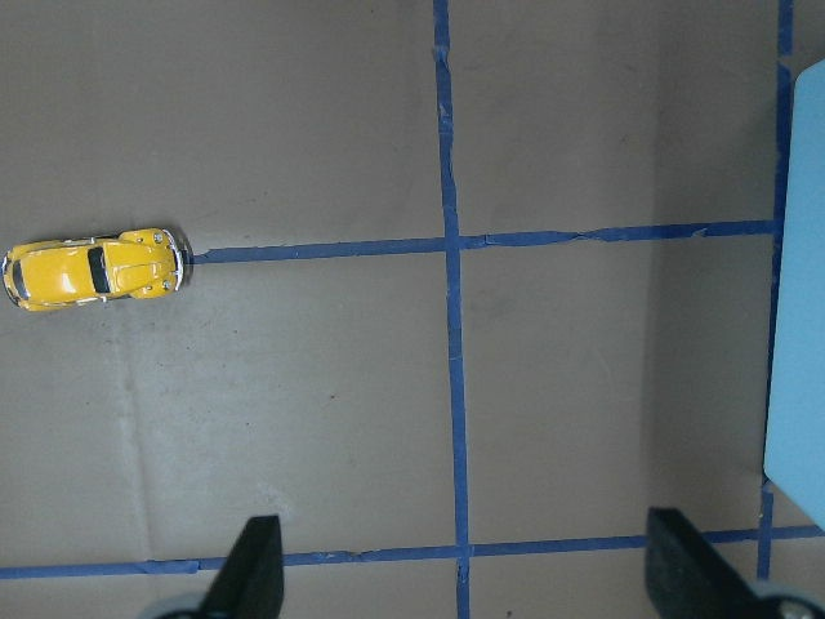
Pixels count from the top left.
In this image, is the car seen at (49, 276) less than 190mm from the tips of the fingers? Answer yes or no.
no
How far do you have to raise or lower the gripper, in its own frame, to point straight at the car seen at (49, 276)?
up: 53mm
